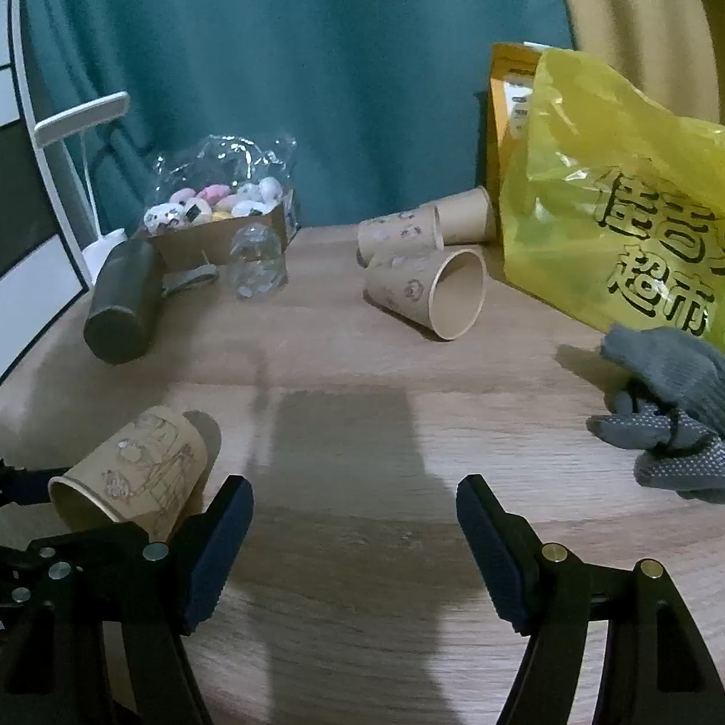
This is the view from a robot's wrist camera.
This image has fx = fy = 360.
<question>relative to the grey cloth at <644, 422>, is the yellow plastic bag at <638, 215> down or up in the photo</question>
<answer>up</answer>
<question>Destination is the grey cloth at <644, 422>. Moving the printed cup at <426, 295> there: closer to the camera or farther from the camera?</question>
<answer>closer</answer>
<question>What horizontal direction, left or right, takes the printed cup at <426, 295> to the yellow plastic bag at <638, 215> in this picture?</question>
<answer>right</answer>
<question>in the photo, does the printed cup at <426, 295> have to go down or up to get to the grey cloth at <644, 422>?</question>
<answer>down</answer>
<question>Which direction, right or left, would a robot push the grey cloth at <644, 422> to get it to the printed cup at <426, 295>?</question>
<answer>left</answer>
